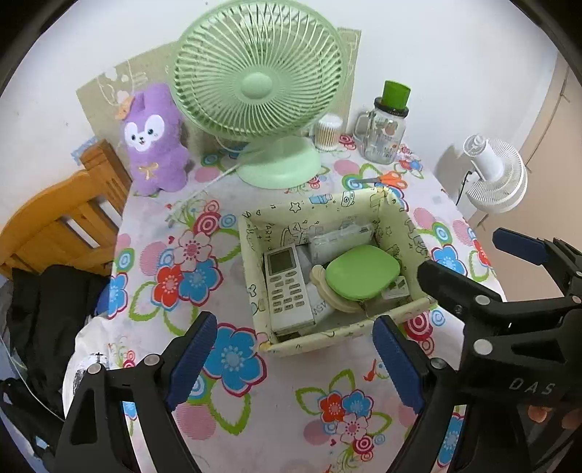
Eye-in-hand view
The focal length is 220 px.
- camera to point <254, 148> longer than camera to point <409, 377>? Write 1 for yes and 0 for no.
- 1
- Tell me the distance between the camera and point <221, 118>. Tell me briefly.
- About 22.7 cm from the camera.
- Which is farther away in this picture, point <254, 94> or point <326, 322>? Tell me briefly.
- Farther: point <326, 322>
